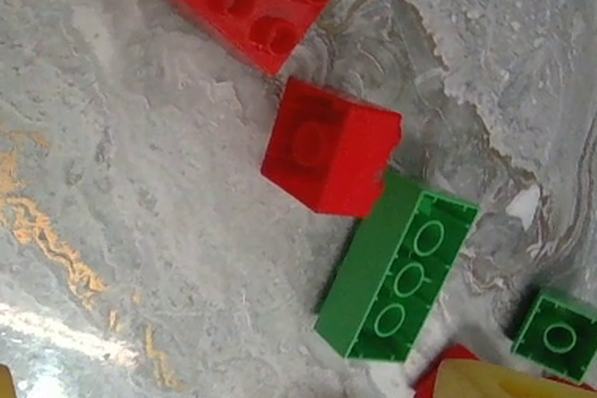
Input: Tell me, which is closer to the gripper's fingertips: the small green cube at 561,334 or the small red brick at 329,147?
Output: small red brick
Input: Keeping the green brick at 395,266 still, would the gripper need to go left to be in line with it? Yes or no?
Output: no
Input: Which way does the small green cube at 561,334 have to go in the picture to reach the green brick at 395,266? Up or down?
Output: up
